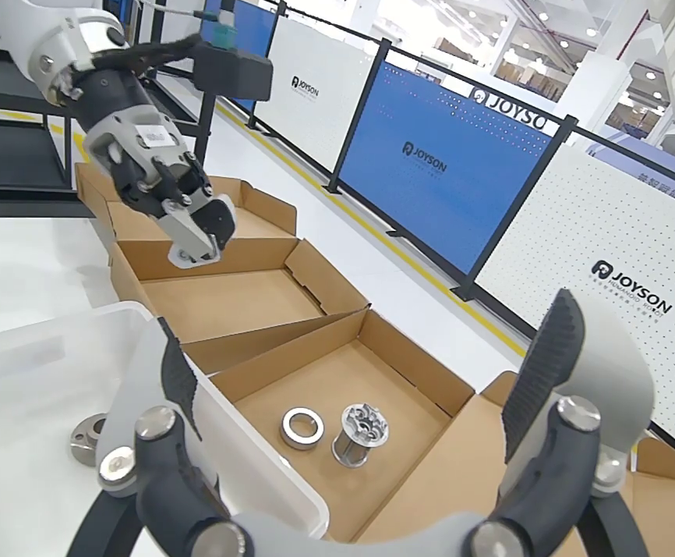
(1) Does the surface at x=531, y=282 lie beyond 0.8 m of the camera? Write 1 for yes and 0 for no.
Solution: 1
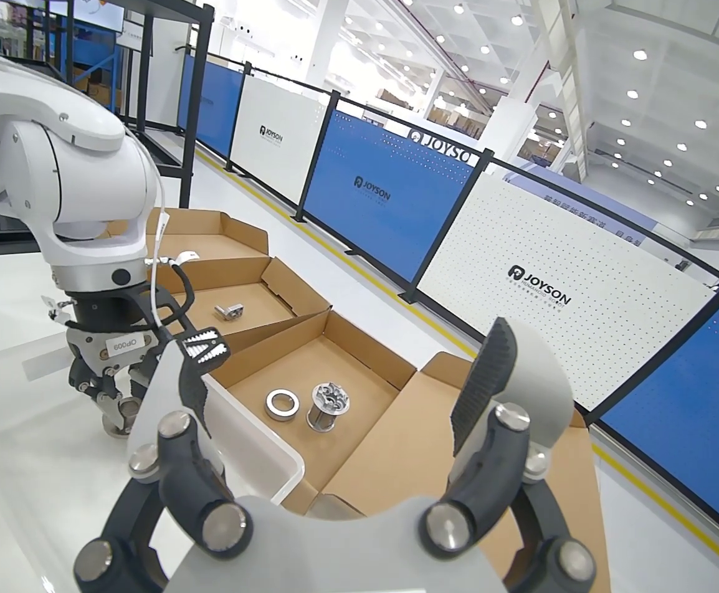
(2) Does the surface at x=29, y=511 lie beyond 0.6 m of the camera? Write 1 for yes and 0 for no.
Solution: 0
